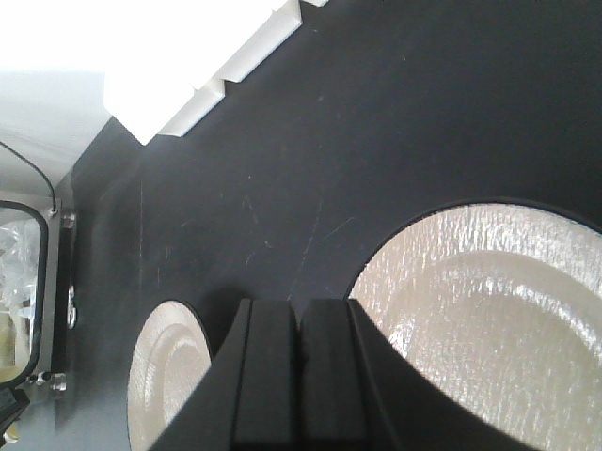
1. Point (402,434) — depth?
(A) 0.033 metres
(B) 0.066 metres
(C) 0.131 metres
(B)
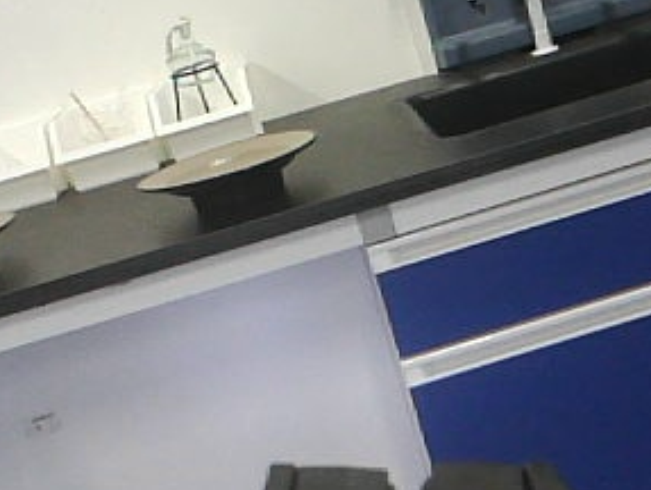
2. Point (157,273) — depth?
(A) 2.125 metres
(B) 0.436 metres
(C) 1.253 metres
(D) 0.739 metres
(C)
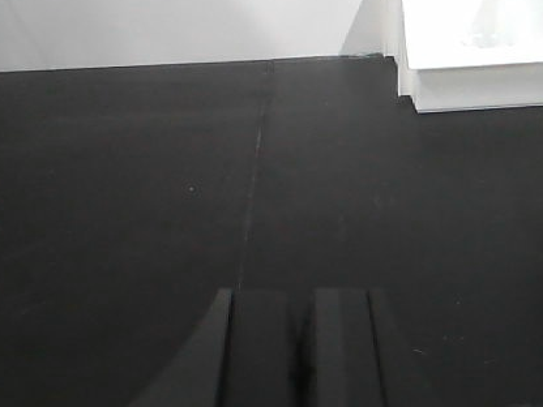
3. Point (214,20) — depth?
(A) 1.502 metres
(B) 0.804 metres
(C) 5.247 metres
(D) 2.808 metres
(B)
